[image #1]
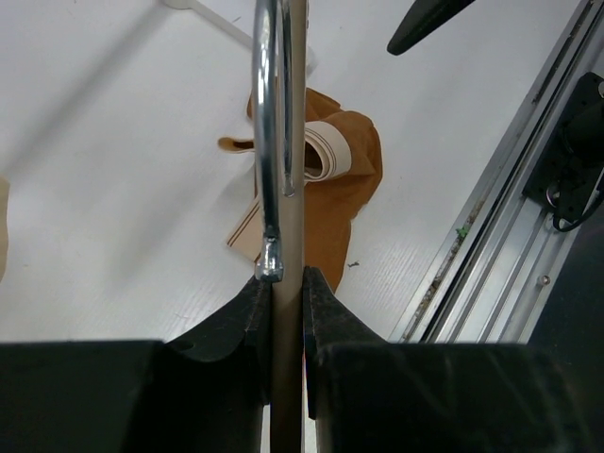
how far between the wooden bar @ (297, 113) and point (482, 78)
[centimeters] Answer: 43.4
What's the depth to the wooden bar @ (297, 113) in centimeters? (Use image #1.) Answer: 12.4
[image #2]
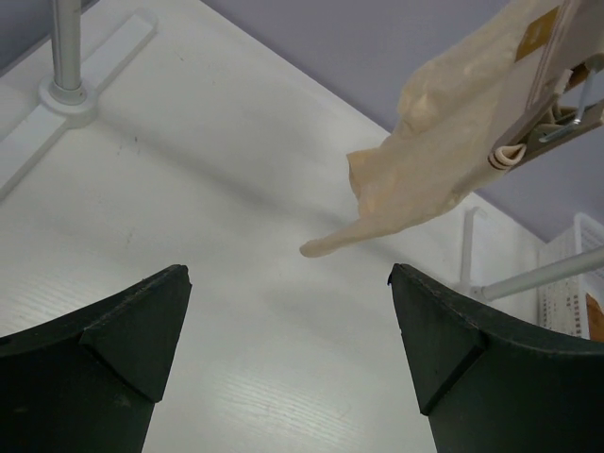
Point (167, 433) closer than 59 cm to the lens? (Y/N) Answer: Y
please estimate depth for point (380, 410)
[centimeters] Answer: 46.6
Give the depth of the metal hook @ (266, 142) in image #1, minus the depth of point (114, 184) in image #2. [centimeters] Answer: -32.5
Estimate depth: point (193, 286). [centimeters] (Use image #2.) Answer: 41.9
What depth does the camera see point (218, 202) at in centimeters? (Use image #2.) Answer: 47.1
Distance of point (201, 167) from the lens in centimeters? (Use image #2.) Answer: 47.8
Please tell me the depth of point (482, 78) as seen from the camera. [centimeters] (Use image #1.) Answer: 46.1
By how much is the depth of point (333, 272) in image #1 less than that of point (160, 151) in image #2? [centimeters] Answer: 7.8
